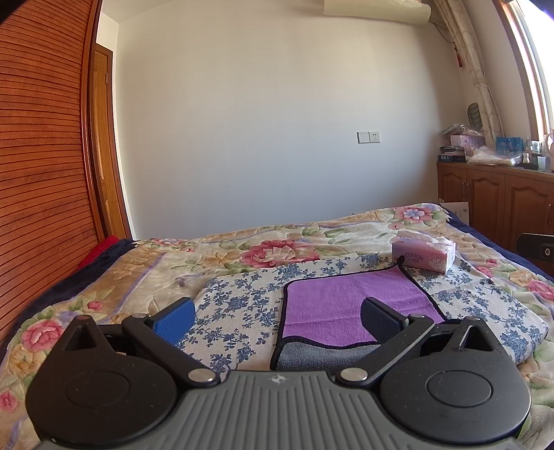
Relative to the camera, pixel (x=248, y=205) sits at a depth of 1.853 m.
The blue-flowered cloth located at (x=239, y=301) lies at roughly 0.549 m from the camera.
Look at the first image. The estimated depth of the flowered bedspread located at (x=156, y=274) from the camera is 0.755 m.
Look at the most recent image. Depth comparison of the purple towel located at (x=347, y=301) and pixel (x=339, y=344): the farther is the purple towel located at (x=347, y=301).
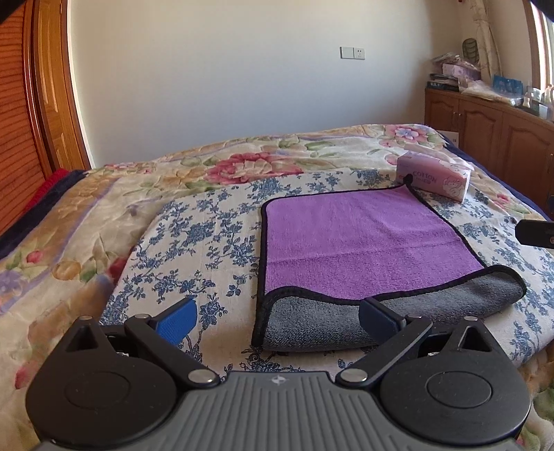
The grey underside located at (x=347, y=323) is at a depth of 0.201 m.
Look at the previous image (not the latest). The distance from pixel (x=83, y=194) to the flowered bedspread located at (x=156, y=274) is 0.467 m.
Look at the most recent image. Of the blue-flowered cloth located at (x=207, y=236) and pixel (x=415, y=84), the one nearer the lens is the blue-flowered cloth located at (x=207, y=236).
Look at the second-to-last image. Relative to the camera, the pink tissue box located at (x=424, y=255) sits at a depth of 0.547 m.
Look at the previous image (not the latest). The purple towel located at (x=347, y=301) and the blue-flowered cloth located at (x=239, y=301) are 0.229 m apart.
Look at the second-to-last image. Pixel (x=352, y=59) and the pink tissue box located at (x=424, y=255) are 1.702 m apart.
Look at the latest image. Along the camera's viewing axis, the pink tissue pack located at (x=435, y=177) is 0.426 m out.
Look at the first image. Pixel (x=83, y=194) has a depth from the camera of 0.776 m.
